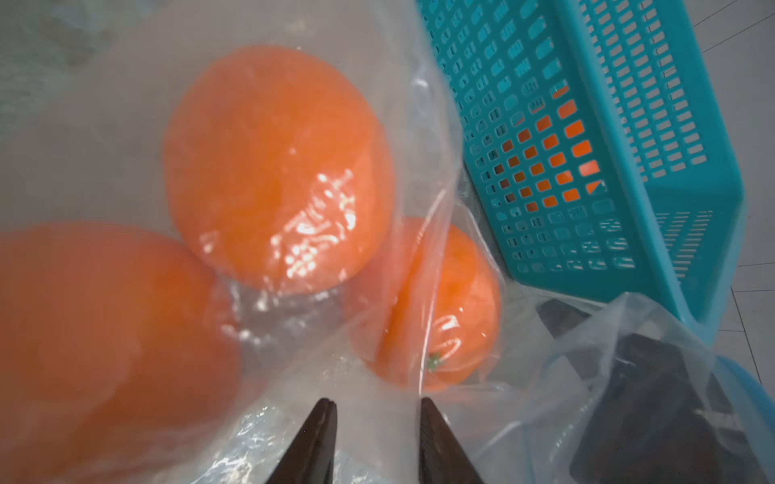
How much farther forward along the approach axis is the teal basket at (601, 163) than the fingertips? Approx. 7.9 centimetres.
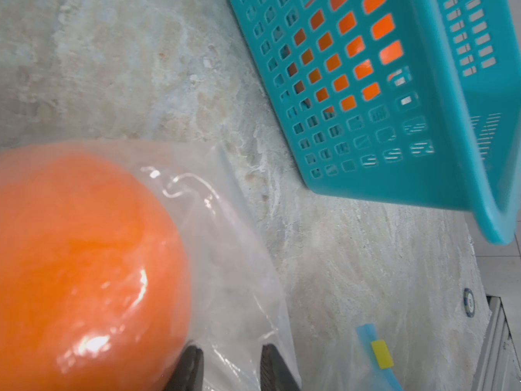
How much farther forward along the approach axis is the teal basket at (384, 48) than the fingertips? Approx. 6.7 centimetres.
